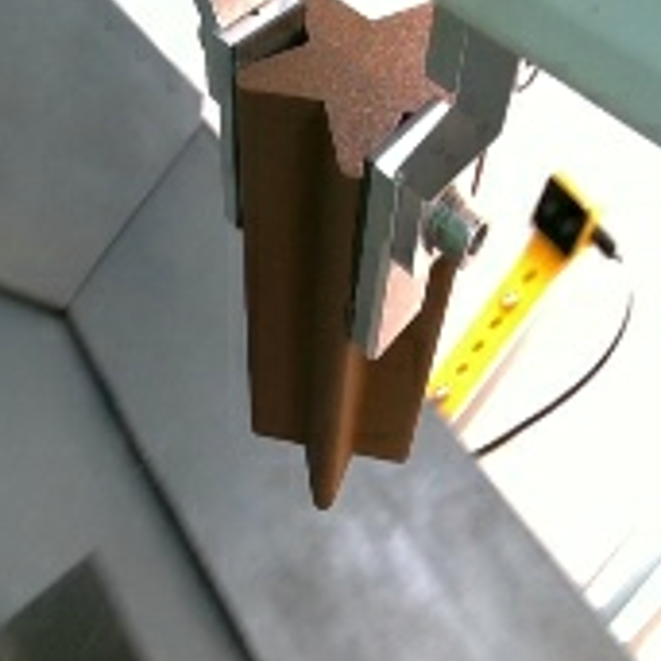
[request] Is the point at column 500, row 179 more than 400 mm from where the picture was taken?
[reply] Yes
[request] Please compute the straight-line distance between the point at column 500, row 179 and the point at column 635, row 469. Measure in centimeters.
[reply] 21.4 cm
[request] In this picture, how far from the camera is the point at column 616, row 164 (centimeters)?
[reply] 53.1 cm
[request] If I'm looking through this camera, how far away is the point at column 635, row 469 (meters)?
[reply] 0.497 m
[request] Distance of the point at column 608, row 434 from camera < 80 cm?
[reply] Yes
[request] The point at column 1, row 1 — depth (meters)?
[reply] 0.398 m
